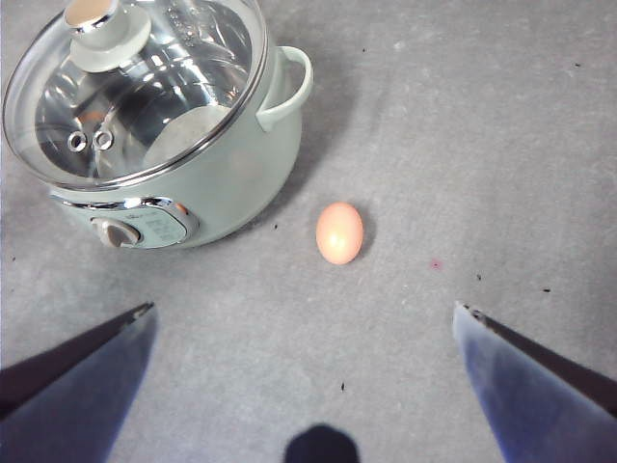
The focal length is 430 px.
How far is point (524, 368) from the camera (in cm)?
10.0
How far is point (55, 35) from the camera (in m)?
0.39
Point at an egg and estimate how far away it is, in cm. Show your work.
Position in the image: (339, 233)
Edge pixels: (339, 202), (339, 264)
Apparent size = 264 - 202 = 62 px
Actual size ≈ 5.7 cm
Distance = focal length × actual size / apparent size = 430 × 5.7 / 62 = 39.5 cm
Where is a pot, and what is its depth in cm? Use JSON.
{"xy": [152, 111], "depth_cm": 46.3}
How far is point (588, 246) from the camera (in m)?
0.36
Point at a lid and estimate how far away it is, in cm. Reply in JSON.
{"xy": [122, 87], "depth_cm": 43.6}
